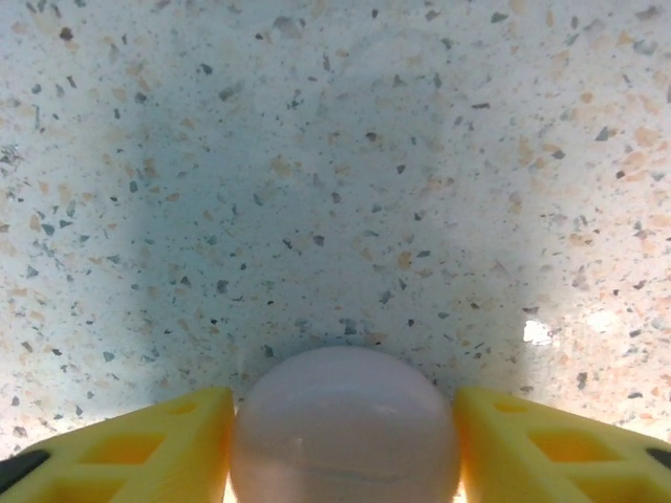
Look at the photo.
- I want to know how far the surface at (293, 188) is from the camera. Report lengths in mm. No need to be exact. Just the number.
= 84
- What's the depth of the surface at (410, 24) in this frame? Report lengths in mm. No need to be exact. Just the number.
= 74
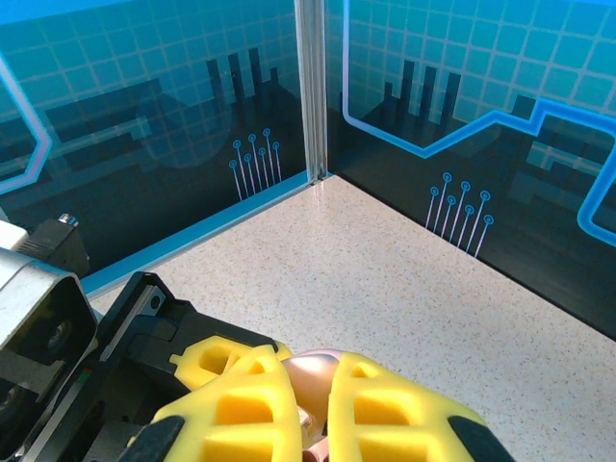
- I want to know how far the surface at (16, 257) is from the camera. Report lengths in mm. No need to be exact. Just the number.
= 93
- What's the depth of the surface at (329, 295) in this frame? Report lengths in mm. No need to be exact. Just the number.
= 635
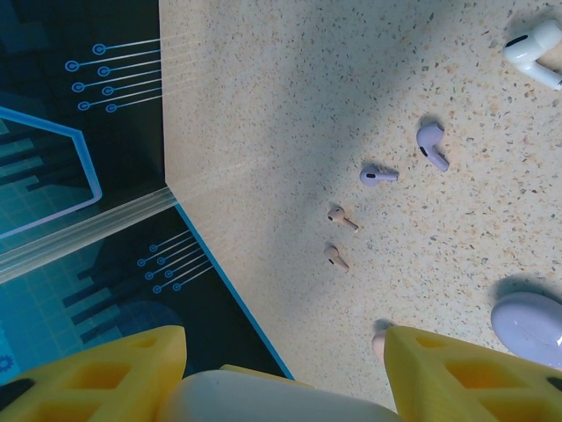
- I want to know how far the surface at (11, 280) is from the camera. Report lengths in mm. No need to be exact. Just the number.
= 703
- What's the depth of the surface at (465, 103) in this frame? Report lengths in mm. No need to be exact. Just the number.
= 202
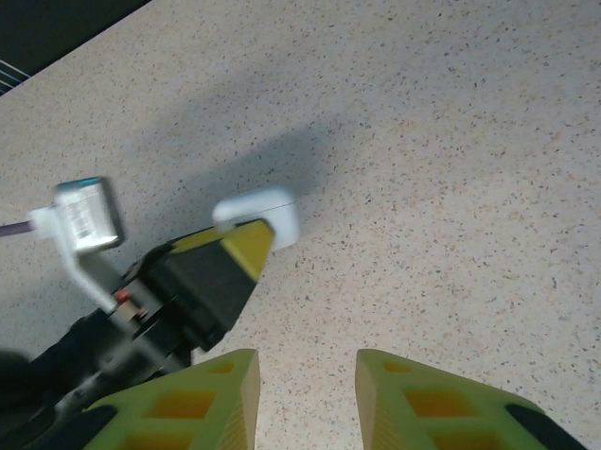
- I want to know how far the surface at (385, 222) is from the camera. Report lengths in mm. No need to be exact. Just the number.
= 318
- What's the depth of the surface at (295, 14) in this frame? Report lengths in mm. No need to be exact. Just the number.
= 388
